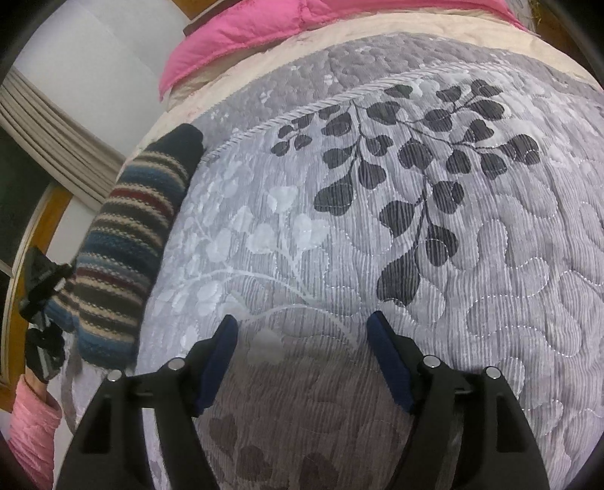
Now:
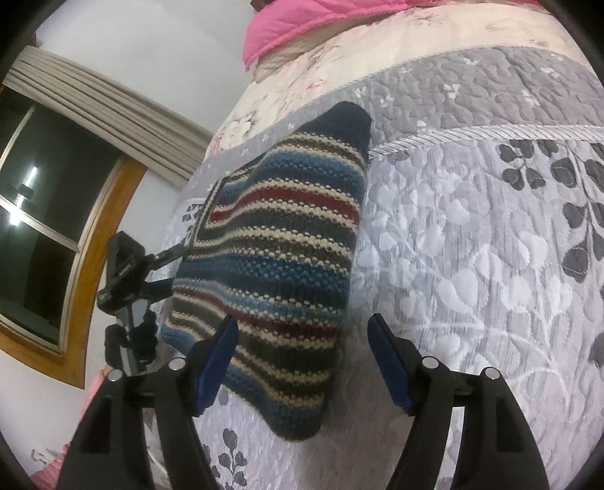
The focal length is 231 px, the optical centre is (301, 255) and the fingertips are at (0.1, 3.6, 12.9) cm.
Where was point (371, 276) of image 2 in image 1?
[176, 251]
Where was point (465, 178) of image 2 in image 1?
[244, 162]
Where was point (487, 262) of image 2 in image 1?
[241, 220]
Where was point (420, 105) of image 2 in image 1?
[241, 116]
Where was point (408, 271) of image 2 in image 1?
[195, 242]
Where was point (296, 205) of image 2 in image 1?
[120, 199]
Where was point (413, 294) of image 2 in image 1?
[195, 257]
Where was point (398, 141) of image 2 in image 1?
[218, 148]
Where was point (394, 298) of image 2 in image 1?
[185, 263]
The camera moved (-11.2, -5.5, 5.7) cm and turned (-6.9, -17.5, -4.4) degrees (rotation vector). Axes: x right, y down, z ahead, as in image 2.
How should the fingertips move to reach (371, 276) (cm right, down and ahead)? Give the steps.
Same point in image 1: (176, 251)
Lens distortion: too large to triangulate
Estimated depth ≈ 18.0 cm
Right of the camera ≈ 5.6 cm
Down from the camera ≈ 1.7 cm
From the fingertips = (right, down, depth) - fingertips = (5.6, 1.7, 18.0) - (0.1, 3.6, 12.9) = (5.5, -1.9, 5.1) cm
Between the fingers? no
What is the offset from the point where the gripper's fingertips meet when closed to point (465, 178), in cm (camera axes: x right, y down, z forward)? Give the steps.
Same point in image 1: (244, 162)
Lens distortion: too large to triangulate
Estimated depth ≈ 13.9 cm
Right of the camera ≈ 12.7 cm
Down from the camera ≈ -6.0 cm
From the fingertips = (right, down, depth) - fingertips = (12.7, -6.0, 13.9) - (0.1, 3.6, 12.9) = (12.6, -9.6, 1.0) cm
Between the fingers? no
